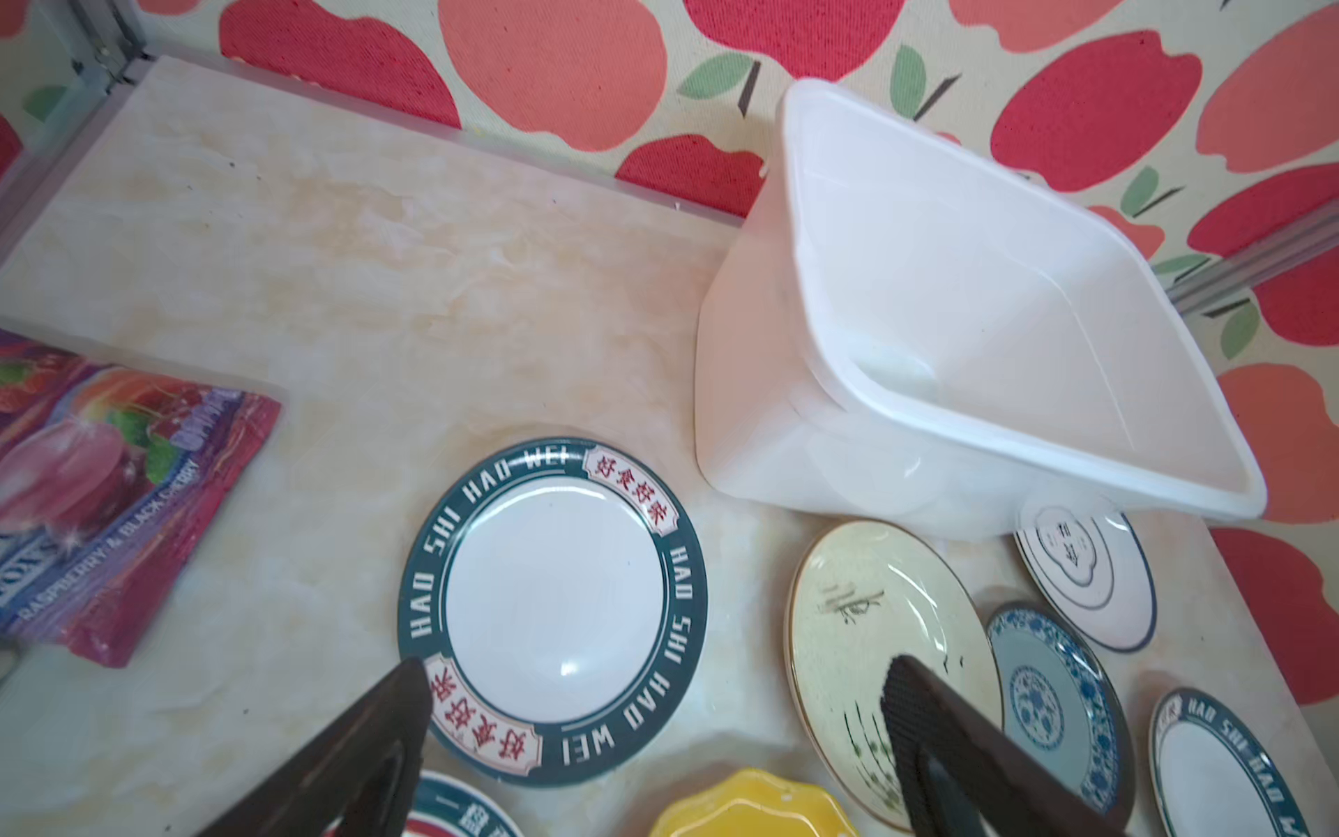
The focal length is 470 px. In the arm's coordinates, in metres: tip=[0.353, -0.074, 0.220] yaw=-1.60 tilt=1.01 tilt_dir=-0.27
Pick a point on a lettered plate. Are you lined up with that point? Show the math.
Lettered plate: at (555, 577)
Where the gripper would land if lowered vertically: (536, 679)
Gap right in the picture ≈ 0.005 m
Gap up in the picture ≈ 0.052 m
Picture right, in the arm's axes = (cos(yaw), sin(yaw)) = (cos(-1.60), sin(-1.60)) = (-0.029, -1.000)
Picture up, in the arm's axes = (-sin(yaw), cos(yaw)) = (1.000, -0.029)
Move = gap right * picture right + gap up * picture up = 0.005 * (-0.029, -1.000) + 0.052 * (1.000, -0.029) = (0.052, -0.007) m
Target = tip + move = (0.353, -0.074) + (0.052, -0.007) = (0.405, -0.081) m
Length of the move = sqrt(0.052^2 + (-0.007)^2) = 0.052 m
Lined up (within 0.02 m)? 0.052 >= 0.02, so no
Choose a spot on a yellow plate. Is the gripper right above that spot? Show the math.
Yellow plate: at (755, 803)
Where the gripper would land if lowered vertically: (536, 679)
Gap right in the picture ≈ 0.127 m
Gap up in the picture ≈ -0.059 m
Picture right, in the arm's axes = (cos(yaw), sin(yaw)) = (cos(-1.60), sin(-1.60)) = (-0.029, -1.000)
Picture up, in the arm's axes = (-sin(yaw), cos(yaw)) = (1.000, -0.029)
Move = gap right * picture right + gap up * picture up = 0.127 * (-0.029, -1.000) + (-0.059) * (1.000, -0.029) = (-0.063, -0.125) m
Target = tip + move = (0.353, -0.074) + (-0.063, -0.125) = (0.290, -0.199) m
Length of the move = sqrt((-0.063)^2 + (-0.125)^2) = 0.140 m
Lined up (within 0.02 m)? 0.140 >= 0.02, so no
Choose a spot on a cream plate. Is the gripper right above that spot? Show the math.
Cream plate: at (881, 602)
Where the gripper would land if lowered vertically: (536, 679)
Gap right in the picture ≈ 0.251 m
Gap up in the picture ≈ 0.046 m
Picture right, in the arm's axes = (cos(yaw), sin(yaw)) = (cos(-1.60), sin(-1.60)) = (-0.029, -1.000)
Picture up, in the arm's axes = (-sin(yaw), cos(yaw)) = (1.000, -0.029)
Move = gap right * picture right + gap up * picture up = 0.251 * (-0.029, -1.000) + 0.046 * (1.000, -0.029) = (0.039, -0.252) m
Target = tip + move = (0.353, -0.074) + (0.039, -0.252) = (0.392, -0.326) m
Length of the move = sqrt(0.039^2 + (-0.252)^2) = 0.255 m
Lined up (within 0.02 m)? 0.255 >= 0.02, so no
